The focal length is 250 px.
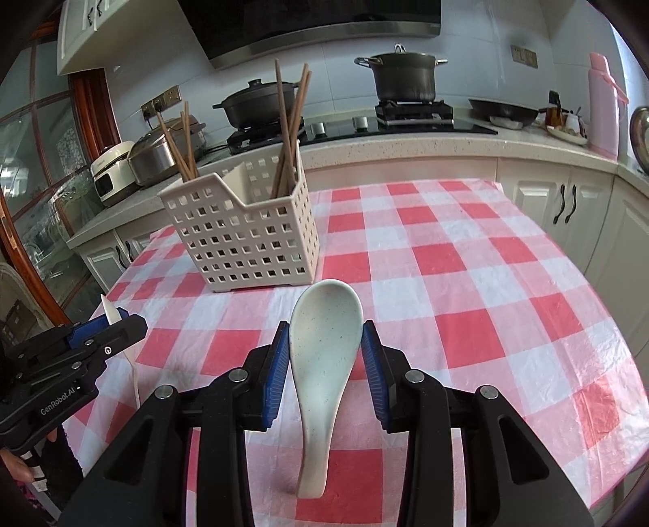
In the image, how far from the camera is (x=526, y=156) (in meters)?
0.397

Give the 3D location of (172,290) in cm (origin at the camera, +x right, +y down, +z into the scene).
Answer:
(-23.6, 3.5, 33.2)

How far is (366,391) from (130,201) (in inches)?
35.72

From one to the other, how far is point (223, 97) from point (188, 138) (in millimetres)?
871

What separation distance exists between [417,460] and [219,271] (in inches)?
11.15

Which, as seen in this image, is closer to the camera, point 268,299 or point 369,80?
point 268,299

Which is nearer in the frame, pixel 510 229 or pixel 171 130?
pixel 510 229

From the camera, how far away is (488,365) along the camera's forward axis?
16.2 cm

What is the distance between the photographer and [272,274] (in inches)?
10.98

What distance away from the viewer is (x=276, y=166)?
0.273 metres

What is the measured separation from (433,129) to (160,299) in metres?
0.659

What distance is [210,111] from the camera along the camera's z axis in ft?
2.904

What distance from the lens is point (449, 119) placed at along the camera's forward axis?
56.1 cm

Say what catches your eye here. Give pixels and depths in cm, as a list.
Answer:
- speckled spoon (325, 345): 11.6 cm

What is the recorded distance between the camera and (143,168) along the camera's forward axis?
668 millimetres

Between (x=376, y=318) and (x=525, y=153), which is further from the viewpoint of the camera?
(x=525, y=153)

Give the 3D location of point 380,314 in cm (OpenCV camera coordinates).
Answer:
(5.2, 4.4, 23.2)

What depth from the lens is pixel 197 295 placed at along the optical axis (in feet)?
1.015
